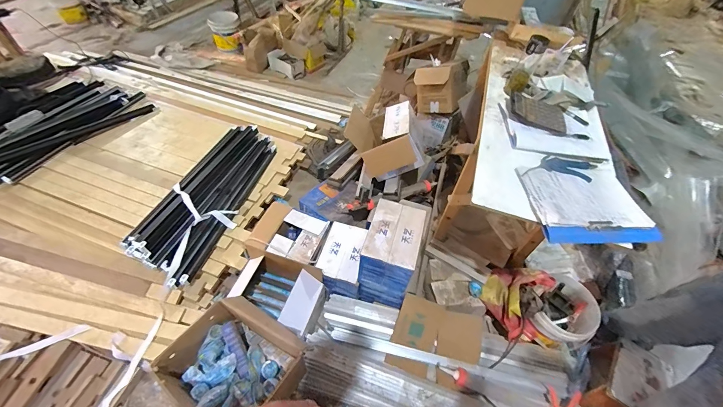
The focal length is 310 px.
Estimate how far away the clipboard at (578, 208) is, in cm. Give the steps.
Edge pixels: (515, 168), (662, 239)
Actual size ≈ 44.8 cm
Size in pixels = √((662 - 515)² + (239 - 168)²) = 163 px
Distance = focal length · actual size / size in pixels = 310 · 44.8 / 163 = 85.2 cm
